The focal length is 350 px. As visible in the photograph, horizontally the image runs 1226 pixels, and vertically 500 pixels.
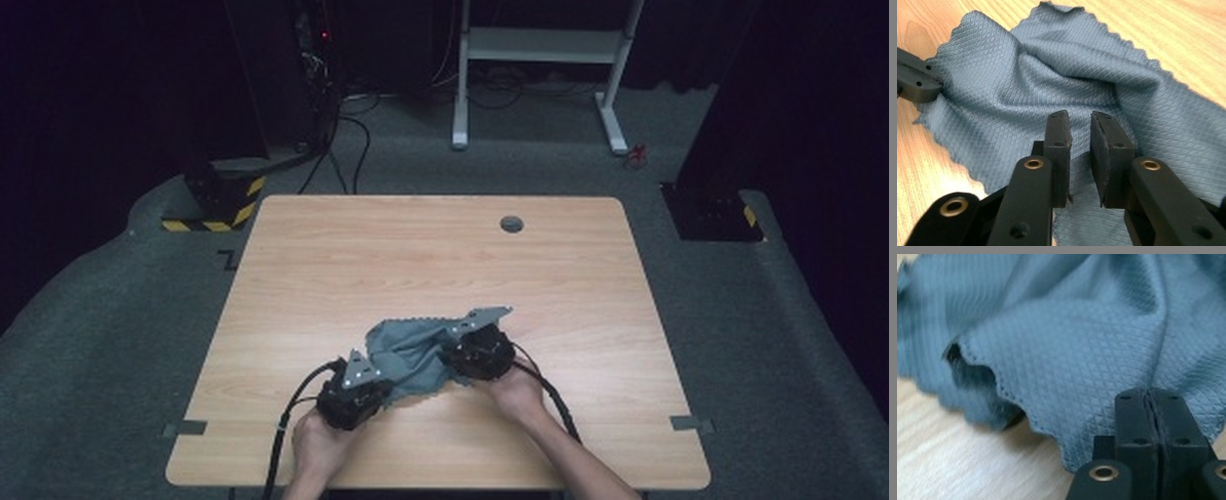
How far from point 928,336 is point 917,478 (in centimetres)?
5.3

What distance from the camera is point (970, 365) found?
0.393 feet

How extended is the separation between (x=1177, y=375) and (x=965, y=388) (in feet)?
0.24

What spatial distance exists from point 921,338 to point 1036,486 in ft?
0.24

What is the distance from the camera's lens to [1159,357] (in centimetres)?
12.0

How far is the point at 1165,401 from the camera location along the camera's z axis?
0.09 meters

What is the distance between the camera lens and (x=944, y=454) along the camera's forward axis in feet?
0.42

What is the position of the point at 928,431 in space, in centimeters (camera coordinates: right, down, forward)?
(-4.8, 2.0, 13.4)

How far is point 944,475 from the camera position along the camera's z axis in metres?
0.12

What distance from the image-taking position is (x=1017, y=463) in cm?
12.3

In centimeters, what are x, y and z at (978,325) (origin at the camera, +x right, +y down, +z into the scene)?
(-2.6, -1.6, 11.7)

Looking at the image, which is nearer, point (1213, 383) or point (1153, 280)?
point (1213, 383)

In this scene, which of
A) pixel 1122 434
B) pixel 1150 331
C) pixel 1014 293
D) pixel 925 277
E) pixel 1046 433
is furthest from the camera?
pixel 925 277

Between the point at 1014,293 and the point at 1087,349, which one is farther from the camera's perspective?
the point at 1014,293

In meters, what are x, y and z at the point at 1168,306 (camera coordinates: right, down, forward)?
(0.043, -0.028, 0.136)

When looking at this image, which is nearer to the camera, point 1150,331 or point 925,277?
point 1150,331

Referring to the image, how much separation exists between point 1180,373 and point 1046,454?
0.05m

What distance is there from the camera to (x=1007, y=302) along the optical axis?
0.14 metres

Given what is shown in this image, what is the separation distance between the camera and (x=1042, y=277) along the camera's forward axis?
14.8cm

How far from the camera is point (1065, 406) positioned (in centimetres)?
10.3

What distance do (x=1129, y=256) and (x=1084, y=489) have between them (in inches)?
4.78

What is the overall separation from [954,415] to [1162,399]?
7.4 centimetres

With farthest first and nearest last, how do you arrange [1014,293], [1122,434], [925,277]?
[925,277] → [1014,293] → [1122,434]
